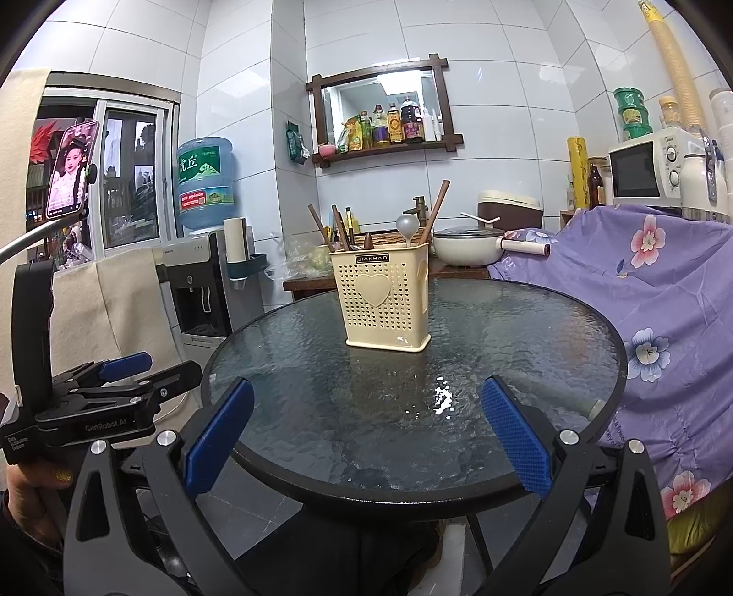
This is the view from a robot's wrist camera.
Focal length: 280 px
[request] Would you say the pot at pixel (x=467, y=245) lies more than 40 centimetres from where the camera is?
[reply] Yes.
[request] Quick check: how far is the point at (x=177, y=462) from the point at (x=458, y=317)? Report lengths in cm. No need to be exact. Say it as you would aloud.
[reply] Fifty-three centimetres.
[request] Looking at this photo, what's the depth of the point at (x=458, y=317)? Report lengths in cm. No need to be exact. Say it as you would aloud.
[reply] Fifty-three centimetres.
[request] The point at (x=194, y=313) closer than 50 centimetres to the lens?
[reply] No.
